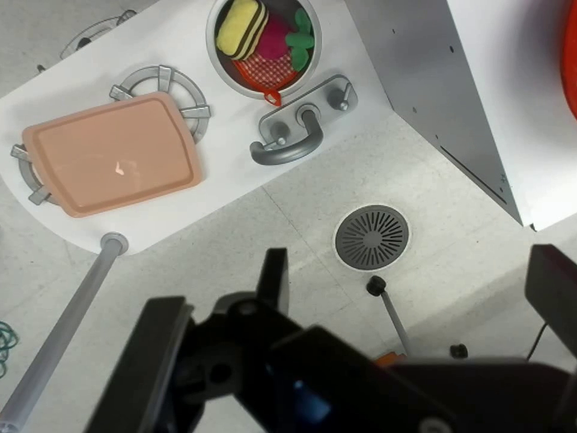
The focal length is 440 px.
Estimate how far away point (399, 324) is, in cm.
122.9
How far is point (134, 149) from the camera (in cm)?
64.7
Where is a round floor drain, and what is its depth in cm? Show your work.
Location: (372, 232)
Edges: (337, 254), (405, 220)
Apparent span = √((405 - 337)² + (254 - 220)²) = 76 px
Physical span ≈ 22.0 cm
Depth = focal length × physical span / apparent span = 440 × 22.0 / 76 = 127.4 cm
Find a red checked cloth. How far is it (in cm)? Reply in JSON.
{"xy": [268, 74], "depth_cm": 66.3}
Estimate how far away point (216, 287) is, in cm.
132.8
